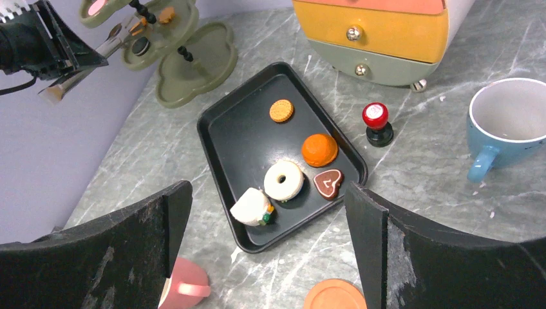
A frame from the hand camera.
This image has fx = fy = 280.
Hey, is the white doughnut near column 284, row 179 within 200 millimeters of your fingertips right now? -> No.
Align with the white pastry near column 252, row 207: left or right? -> left
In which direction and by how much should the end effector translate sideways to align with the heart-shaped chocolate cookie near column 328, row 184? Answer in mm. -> 85 right
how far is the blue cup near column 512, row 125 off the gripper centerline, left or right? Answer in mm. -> 299 right
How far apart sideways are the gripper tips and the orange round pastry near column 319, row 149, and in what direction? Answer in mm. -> 74 right
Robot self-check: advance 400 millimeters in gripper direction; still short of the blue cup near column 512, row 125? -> No.
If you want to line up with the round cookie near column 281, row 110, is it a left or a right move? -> right
